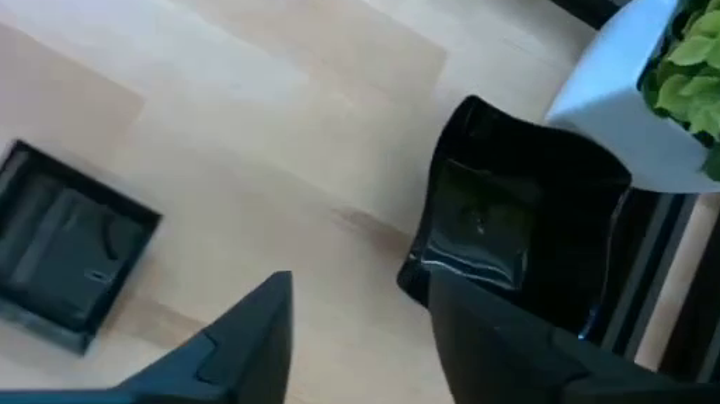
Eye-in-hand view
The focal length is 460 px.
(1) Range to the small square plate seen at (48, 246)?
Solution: From the viewpoint of this photo, the small square plate seen at (48, 246) is 17.0 cm away.
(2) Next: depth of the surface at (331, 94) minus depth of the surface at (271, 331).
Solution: Subtracting the depth of the surface at (271, 331) from that of the surface at (331, 94) gives 13.3 cm.
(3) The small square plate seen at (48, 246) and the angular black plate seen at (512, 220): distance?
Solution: Measured in 3D, the distance from the small square plate seen at (48, 246) to the angular black plate seen at (512, 220) is 20.4 cm.
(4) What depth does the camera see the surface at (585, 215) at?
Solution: Along the camera's viewing axis, the surface at (585, 215) is 20.9 cm out.
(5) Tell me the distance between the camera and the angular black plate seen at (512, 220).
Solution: Measured from the camera, the angular black plate seen at (512, 220) is 22.5 cm away.
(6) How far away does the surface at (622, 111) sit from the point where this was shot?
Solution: The distance between the lens and the surface at (622, 111) is 18.0 cm.
